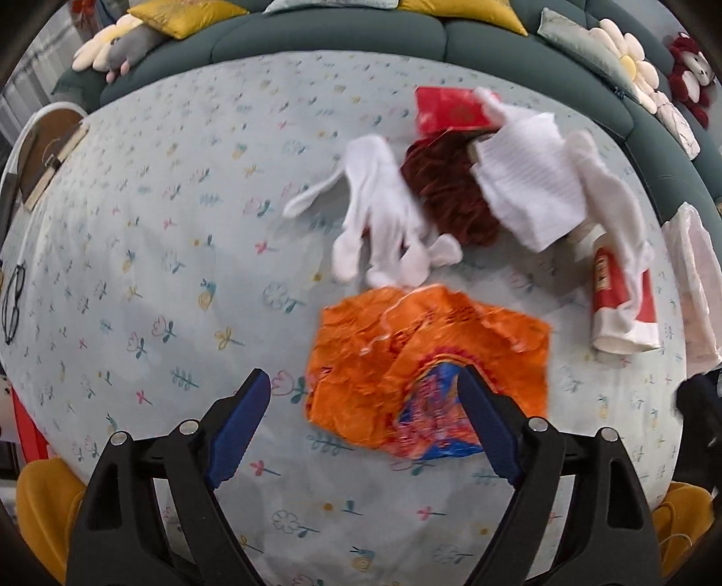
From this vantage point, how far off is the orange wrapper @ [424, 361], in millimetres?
approximately 117 millimetres
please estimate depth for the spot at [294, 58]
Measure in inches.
approximately 10.7 inches
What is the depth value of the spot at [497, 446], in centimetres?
approximately 7.0 centimetres
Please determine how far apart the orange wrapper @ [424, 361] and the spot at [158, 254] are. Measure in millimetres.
approximately 190 millimetres
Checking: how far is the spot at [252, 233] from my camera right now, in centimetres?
approximately 16.6 centimetres
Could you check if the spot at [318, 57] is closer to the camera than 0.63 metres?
yes
